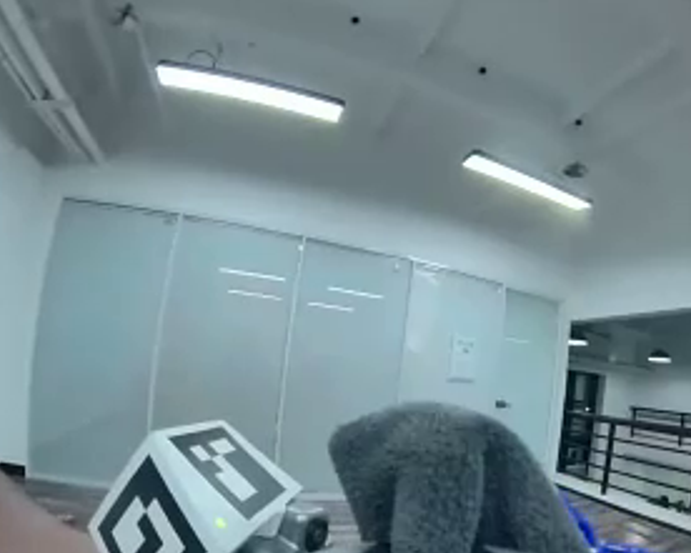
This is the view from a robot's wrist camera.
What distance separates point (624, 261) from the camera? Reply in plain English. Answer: 3.42 m.
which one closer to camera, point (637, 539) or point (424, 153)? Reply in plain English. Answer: Point (637, 539), it seems.
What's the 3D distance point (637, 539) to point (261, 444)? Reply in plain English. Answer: Just about 3.33 m.
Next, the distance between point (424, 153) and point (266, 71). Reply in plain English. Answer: Roughly 1.72 m.
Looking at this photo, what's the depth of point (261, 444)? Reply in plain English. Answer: Approximately 3.08 m.
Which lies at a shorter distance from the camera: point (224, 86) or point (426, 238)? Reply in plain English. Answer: Point (224, 86) is closer to the camera.
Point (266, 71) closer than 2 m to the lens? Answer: No
